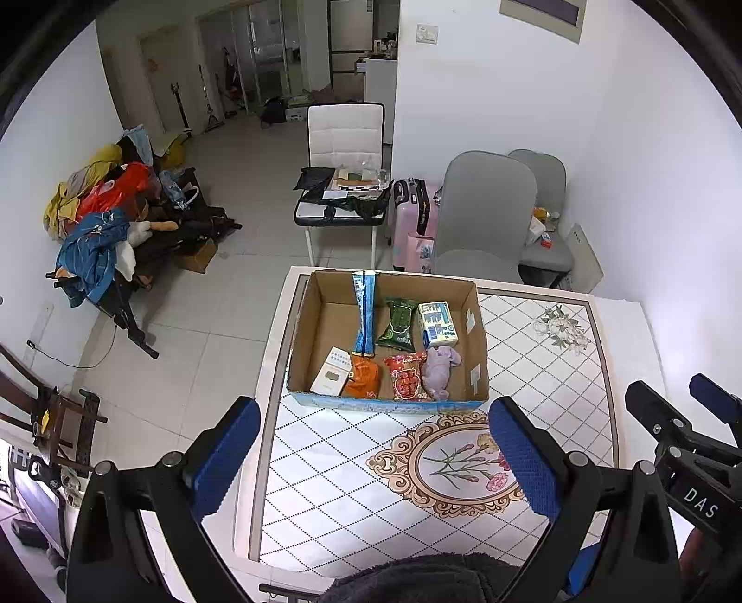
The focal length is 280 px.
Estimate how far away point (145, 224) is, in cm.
111.3
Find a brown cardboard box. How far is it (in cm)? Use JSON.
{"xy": [197, 262], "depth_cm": 154.0}
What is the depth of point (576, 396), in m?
0.520
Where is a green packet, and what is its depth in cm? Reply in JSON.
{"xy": [398, 336], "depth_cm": 55.1}
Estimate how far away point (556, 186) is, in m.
1.129
